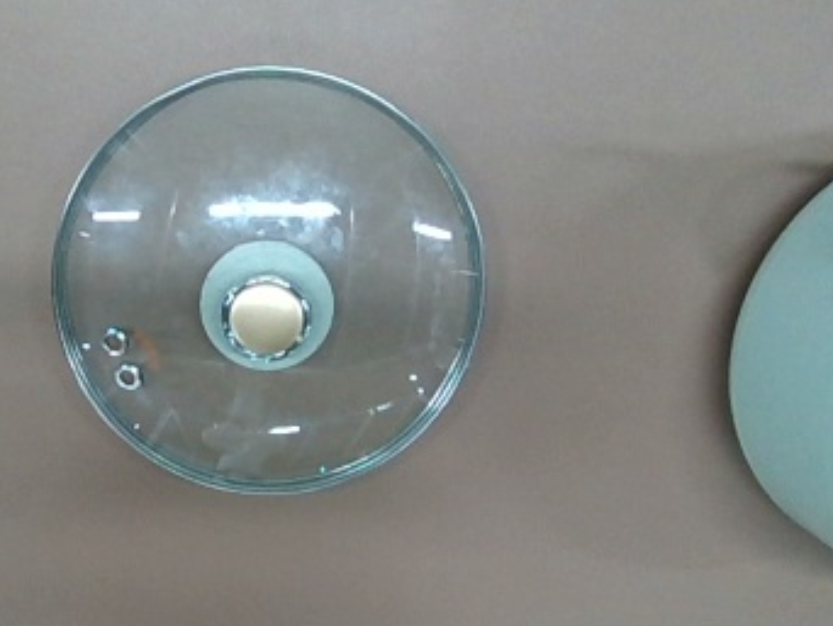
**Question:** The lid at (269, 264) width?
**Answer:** 23.7 cm

